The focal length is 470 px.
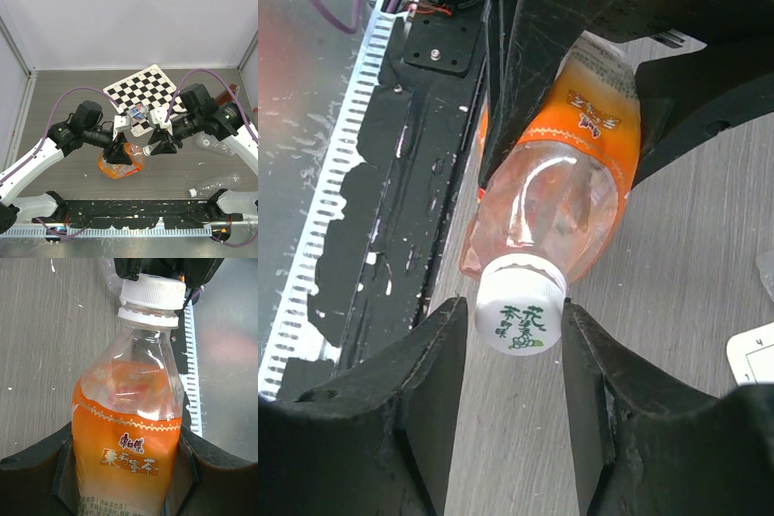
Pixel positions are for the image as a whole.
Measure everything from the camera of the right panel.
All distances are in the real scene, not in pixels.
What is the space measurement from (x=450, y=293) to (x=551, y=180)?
29.3cm

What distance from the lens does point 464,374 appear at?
16.91 inches

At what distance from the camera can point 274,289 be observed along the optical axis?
0.441 m

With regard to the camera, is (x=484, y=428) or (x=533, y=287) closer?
(x=533, y=287)

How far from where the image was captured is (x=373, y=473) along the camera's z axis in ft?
0.199

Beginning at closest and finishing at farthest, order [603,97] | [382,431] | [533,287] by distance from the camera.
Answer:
[382,431], [533,287], [603,97]

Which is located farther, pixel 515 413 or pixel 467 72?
pixel 467 72

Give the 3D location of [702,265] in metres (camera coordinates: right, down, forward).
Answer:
(0.182, 0.008, 0.450)

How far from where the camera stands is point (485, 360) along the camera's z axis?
432mm

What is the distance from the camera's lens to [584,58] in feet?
0.598

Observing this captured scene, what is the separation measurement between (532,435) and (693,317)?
18.6cm

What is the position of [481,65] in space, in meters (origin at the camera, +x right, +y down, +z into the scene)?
(-0.035, -0.203, 0.488)

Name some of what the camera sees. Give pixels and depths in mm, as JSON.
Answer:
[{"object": "bottle", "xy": [551, 195], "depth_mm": 167}]

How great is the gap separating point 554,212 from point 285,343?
1.186 ft

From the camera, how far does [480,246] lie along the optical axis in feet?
0.600

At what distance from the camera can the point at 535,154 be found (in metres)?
0.169

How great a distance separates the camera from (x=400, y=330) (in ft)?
1.432

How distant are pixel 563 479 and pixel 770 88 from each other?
373 millimetres
